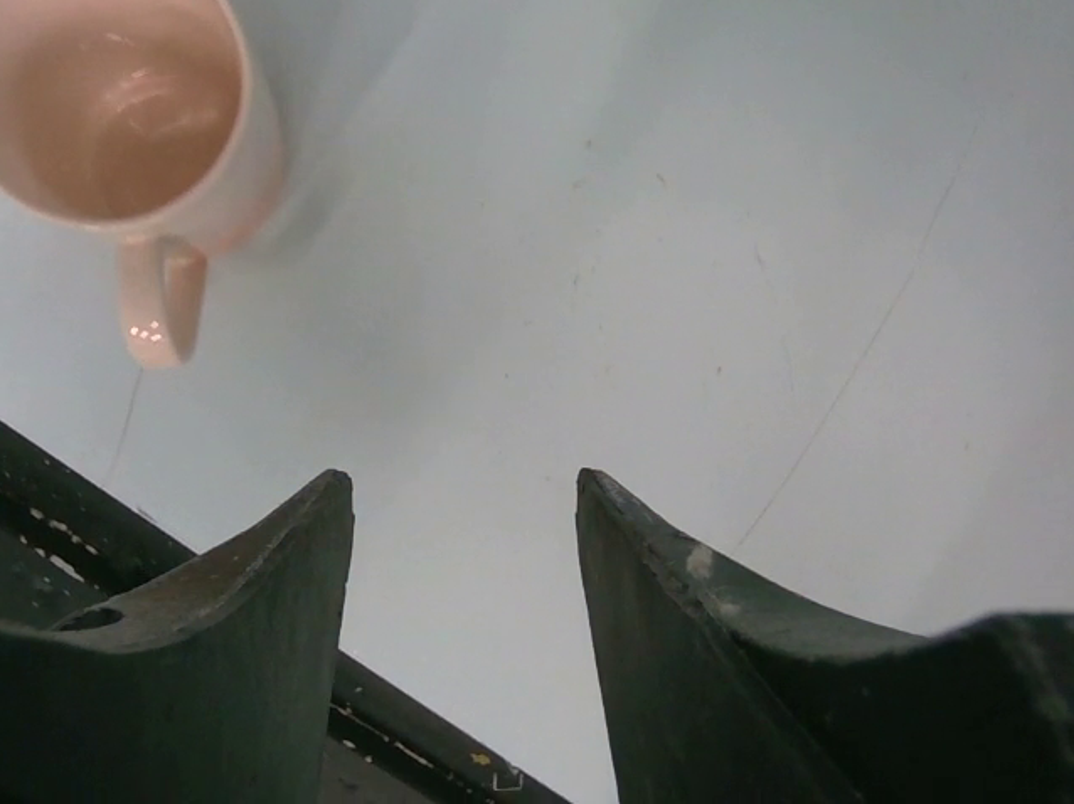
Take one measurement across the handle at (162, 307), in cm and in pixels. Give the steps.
Physical span ≈ 3.9 cm
Endpoints: (162, 238), (162, 365)
Apparent span = 365 - 238 = 127 px
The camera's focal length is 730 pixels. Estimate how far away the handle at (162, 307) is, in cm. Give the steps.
Distance from the camera = focal length × physical span / apparent span = 730 × 3.9 / 127 = 22.4 cm
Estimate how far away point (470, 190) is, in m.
0.302
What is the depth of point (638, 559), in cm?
9.6
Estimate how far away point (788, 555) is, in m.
0.323
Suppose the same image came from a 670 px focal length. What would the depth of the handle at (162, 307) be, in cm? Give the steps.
Distance from the camera = focal length × physical span / apparent span = 670 × 3.9 / 127 = 20.6 cm
